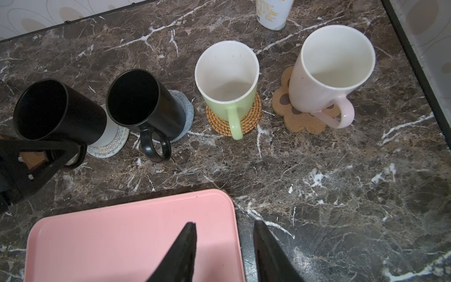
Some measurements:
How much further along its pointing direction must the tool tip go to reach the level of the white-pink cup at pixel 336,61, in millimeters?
Estimated 188 millimeters.
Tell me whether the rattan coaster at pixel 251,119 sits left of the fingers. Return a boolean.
False
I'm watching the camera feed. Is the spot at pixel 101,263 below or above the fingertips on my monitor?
In the image, the spot at pixel 101,263 is below the fingertips.
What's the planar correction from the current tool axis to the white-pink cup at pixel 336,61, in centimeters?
Go 15.7 centimeters right and 8.1 centimeters up.
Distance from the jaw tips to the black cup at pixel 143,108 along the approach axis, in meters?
About 0.219 meters, forward only.
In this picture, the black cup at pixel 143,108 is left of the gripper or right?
From what I can see, left.
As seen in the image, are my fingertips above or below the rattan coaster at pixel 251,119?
In the image, the fingertips are below the rattan coaster at pixel 251,119.
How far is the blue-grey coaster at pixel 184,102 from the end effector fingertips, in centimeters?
Around 26.3 centimeters, I'd say.
